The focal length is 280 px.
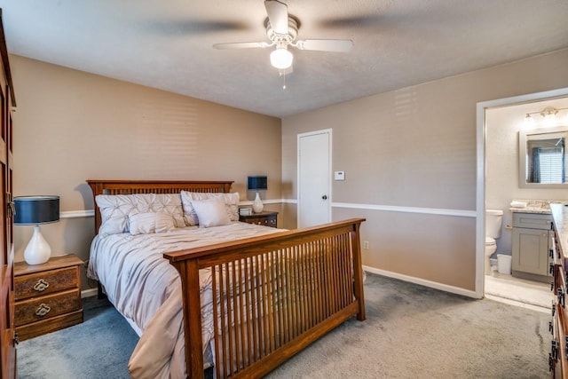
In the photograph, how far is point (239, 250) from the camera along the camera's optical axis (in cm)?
163

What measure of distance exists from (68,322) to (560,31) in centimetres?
473

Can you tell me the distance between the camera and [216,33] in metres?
2.21

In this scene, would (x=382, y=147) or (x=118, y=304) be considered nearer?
(x=118, y=304)

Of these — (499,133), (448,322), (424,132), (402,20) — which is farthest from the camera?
(499,133)

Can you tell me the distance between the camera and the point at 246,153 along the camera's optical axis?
4.57 metres

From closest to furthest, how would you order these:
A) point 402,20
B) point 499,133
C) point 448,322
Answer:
point 402,20
point 448,322
point 499,133

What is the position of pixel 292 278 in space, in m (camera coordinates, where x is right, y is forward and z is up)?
(0.06, 1.95, -0.62)

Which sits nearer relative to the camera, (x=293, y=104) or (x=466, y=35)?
(x=466, y=35)

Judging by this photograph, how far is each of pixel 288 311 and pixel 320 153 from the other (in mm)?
2989

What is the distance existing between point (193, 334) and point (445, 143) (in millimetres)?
3188

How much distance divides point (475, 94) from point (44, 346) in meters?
4.56

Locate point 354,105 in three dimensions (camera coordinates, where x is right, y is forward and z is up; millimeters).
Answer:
(1015, 3998, 1213)

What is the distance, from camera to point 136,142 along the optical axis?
336 cm

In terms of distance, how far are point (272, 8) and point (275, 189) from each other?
11.8 ft

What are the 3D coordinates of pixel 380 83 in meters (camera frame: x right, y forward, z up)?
(1.16, 3.35, 1.27)

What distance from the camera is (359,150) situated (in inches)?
157

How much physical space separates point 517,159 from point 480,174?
67.4 inches

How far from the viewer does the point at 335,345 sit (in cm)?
211

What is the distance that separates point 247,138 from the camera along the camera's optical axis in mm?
4582

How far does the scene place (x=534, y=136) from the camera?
3.88m

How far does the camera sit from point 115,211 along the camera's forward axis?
280cm

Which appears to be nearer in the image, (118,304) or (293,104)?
(118,304)
